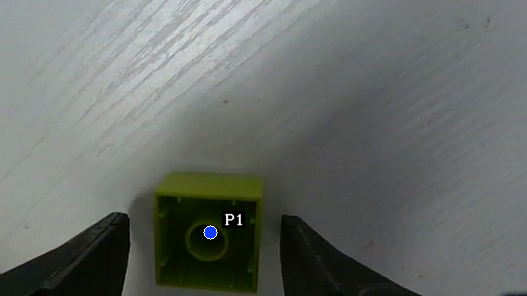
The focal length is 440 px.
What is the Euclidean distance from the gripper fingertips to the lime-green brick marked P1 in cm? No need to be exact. 1cm
